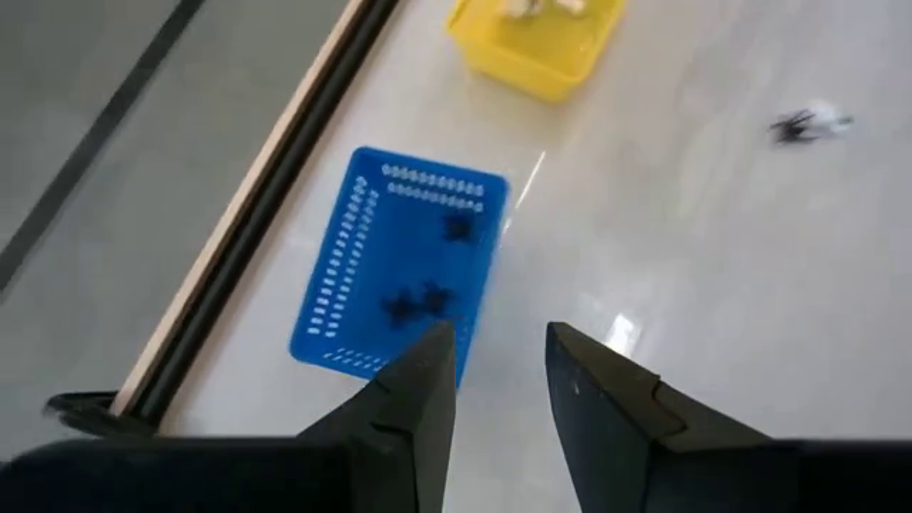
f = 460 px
Input: The blue basket @ (x=409, y=240): which way does the yellow basket @ (x=565, y=36) have to move to get there, right or left?
Output: Left.
Input: Which way, up or down in the image, would the yellow basket @ (x=565, y=36) have to slide to end up at the blue basket @ (x=409, y=240)?
Output: Down.
